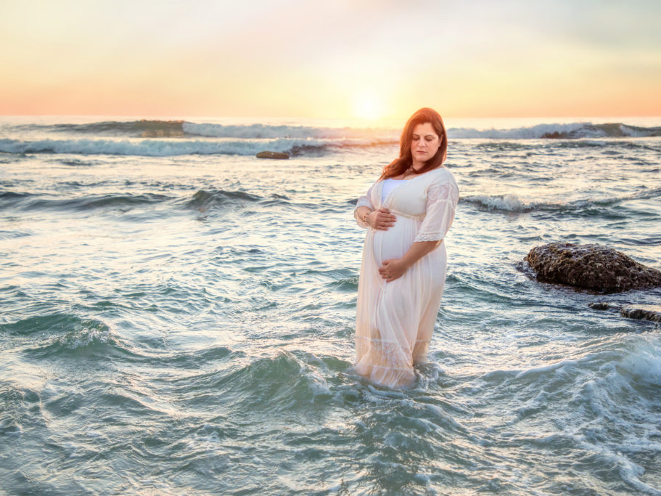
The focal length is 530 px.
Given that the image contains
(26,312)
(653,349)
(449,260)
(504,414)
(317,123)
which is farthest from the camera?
(317,123)

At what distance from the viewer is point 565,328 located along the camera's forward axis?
5.55 m

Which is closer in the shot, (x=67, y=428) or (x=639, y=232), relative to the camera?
(x=67, y=428)

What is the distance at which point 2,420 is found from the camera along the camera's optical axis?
368cm

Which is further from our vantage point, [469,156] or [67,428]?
[469,156]

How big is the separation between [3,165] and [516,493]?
80.0 ft

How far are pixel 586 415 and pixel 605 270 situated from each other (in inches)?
148

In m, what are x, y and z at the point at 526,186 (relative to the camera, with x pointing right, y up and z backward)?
(6.28, 1.96, -17.02)

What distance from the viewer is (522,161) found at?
24794mm

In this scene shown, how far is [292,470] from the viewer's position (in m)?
3.19

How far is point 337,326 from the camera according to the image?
574cm

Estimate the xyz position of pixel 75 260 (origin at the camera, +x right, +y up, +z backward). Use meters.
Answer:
(-3.92, -0.19, -8.16)

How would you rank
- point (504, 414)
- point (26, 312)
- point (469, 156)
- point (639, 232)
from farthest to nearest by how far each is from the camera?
point (469, 156), point (639, 232), point (26, 312), point (504, 414)

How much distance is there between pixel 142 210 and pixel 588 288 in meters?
10.1

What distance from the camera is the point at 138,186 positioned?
54.5ft

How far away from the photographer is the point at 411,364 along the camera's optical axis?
402 centimetres

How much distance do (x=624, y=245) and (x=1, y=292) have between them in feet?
31.4

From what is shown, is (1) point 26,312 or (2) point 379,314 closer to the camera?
(2) point 379,314

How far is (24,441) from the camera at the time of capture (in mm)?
3449

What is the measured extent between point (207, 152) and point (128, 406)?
1103 inches

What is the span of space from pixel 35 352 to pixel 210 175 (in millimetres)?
16110

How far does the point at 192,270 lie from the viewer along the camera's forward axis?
781 cm

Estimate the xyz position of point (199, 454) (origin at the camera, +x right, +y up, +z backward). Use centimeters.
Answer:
(-83, -130, -334)
